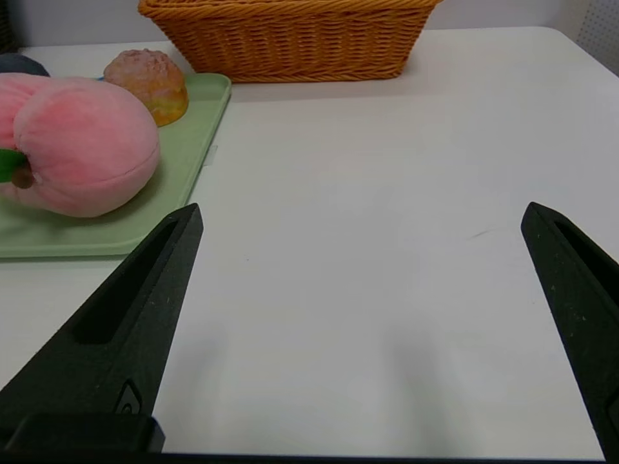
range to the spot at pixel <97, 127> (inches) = 10.1
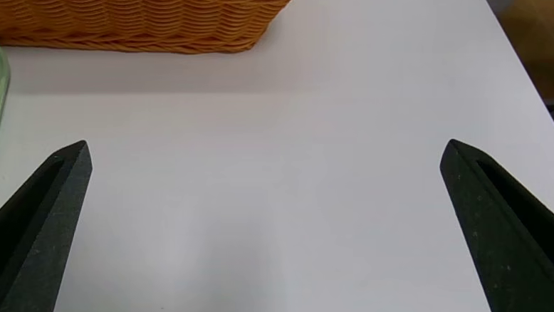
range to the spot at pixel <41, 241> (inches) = 3.4
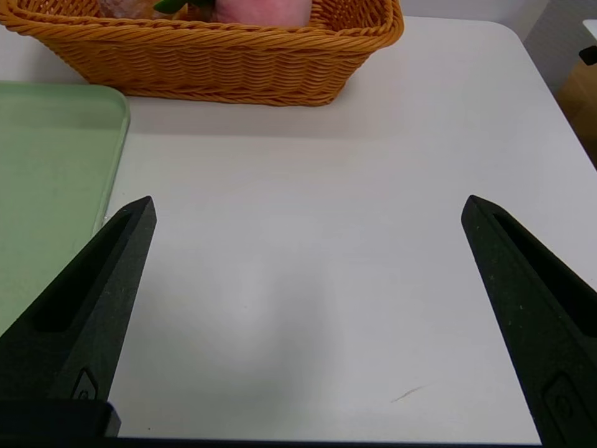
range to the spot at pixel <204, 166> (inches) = 12.7
